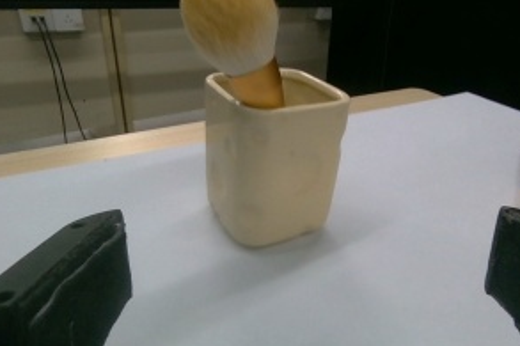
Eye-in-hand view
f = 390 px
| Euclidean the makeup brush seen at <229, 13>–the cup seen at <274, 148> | 8.4 cm. |
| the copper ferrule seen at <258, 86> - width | 2.8 cm. |
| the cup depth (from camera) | 23.7 cm. |
